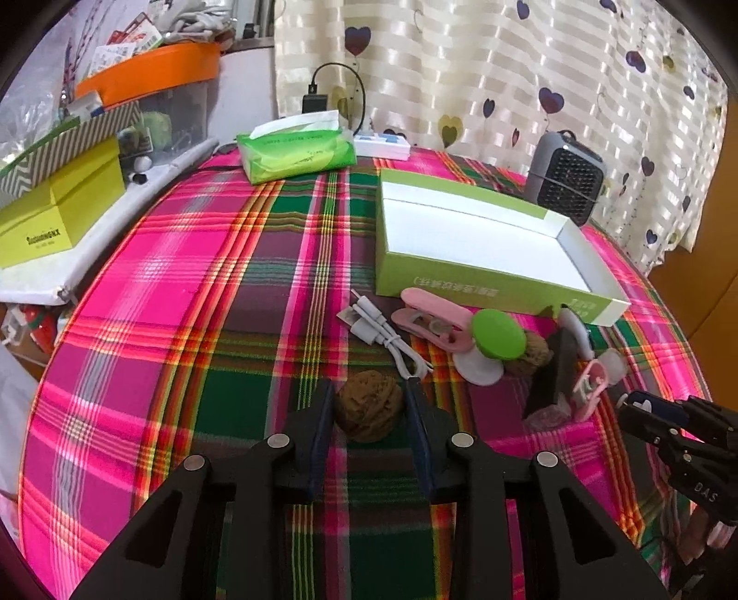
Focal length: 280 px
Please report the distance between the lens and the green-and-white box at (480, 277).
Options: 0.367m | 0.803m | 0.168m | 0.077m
0.168m

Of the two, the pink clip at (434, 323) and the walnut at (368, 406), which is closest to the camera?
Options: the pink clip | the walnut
the walnut

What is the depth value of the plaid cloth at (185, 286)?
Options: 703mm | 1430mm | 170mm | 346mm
170mm

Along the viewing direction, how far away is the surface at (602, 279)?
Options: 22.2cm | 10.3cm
22.2cm

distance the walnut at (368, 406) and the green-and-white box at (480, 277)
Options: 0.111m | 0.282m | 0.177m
0.111m

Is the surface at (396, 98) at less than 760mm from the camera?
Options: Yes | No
Yes

